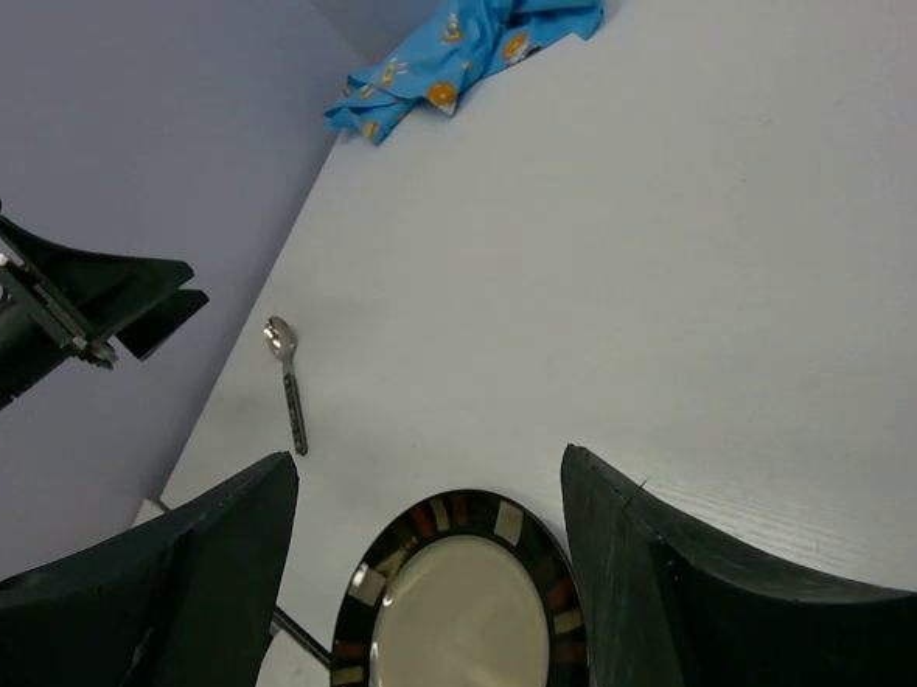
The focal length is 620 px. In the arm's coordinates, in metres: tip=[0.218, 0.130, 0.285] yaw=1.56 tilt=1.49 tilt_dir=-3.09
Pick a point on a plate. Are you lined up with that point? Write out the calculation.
Plate: pixel (459, 645)
Going straight down, the gripper lands at: (762, 627)
Offset right in the image ≈ -0.200 m
Offset up in the image ≈ 0.016 m (measured in the arm's xy plane; from this camera angle, the point appears below the landing spot)
Image right, in the arm's axes = (cos(yaw), sin(yaw)) = (cos(1.56), sin(1.56)) = (0.011, 1.000)
Image up, in the arm's axes = (-sin(yaw), cos(yaw)) = (-1.000, 0.011)
Move = offset right · image right + offset up · image up = -0.200 · (0.011, 1.000) + 0.016 · (-1.000, 0.011) = (-0.018, -0.200) m
Goal = tip + move = (0.218, 0.130) + (-0.018, -0.200) = (0.200, -0.070) m
Distance to move = √((-0.018)² + (-0.200)²) = 0.201 m
Lined up (within 0.02 m)? 0.201 ≥ 0.02, so no
